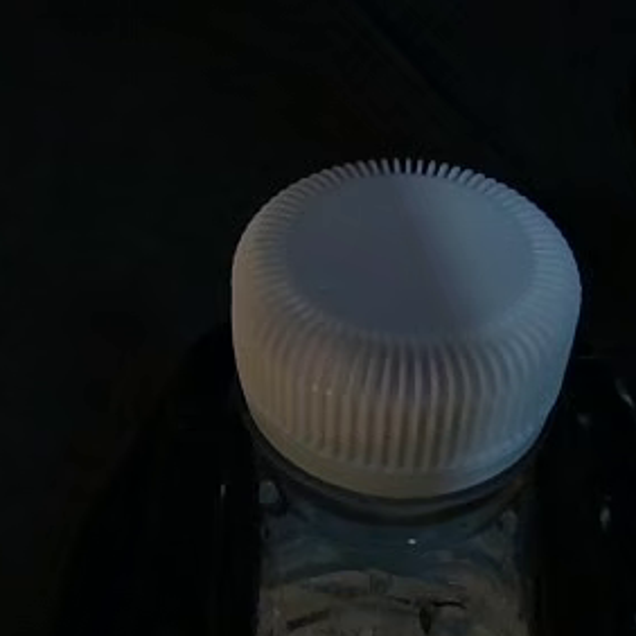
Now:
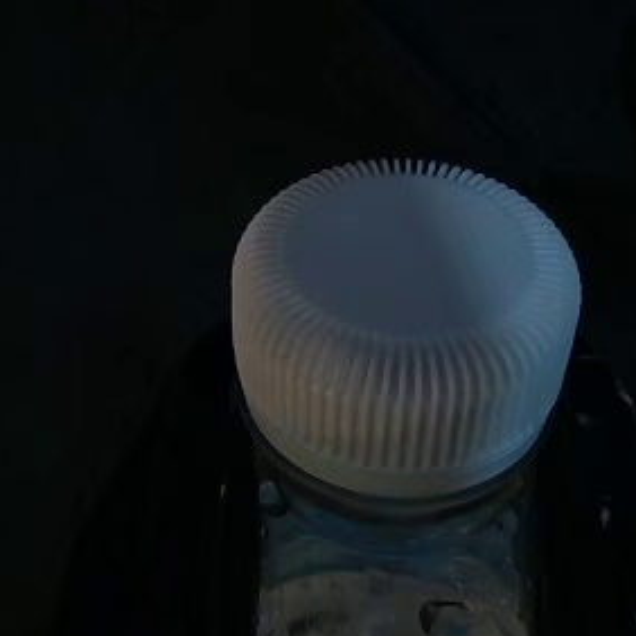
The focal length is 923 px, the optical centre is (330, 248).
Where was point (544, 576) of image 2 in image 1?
on the gripper
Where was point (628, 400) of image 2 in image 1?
on the gripper
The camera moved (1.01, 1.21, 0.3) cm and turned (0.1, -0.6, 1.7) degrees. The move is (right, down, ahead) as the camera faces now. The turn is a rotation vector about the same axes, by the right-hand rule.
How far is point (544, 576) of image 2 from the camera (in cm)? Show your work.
Same point in image 1: it moves with the camera, so can't triangulate
Estimated depth ≈ 7.7 cm
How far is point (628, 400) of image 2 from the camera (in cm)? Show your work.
Same point in image 1: it moves with the camera, so can't triangulate
Estimated depth ≈ 7.6 cm
